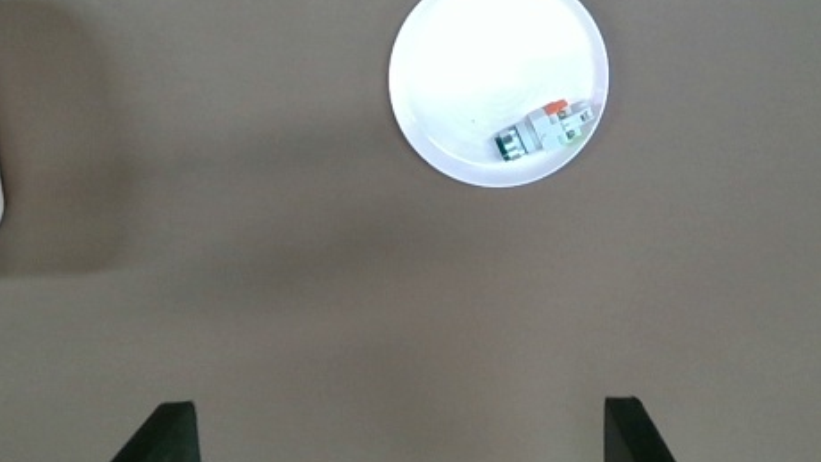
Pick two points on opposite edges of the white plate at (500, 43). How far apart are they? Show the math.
Actual size ~ 18.4 cm
Opposite edges: (389, 77), (607, 77)
Apparent size = 607 - 389 = 218 px
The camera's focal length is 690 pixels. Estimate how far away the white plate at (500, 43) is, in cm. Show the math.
Depth = focal length * actual size / apparent size = 690 * 18.4 / 218 = 58.2 cm
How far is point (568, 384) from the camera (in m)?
0.661
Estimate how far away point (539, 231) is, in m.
0.627
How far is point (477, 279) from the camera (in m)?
0.639
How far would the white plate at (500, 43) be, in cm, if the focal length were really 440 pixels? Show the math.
Depth = focal length * actual size / apparent size = 440 * 18.4 / 218 = 37.1 cm
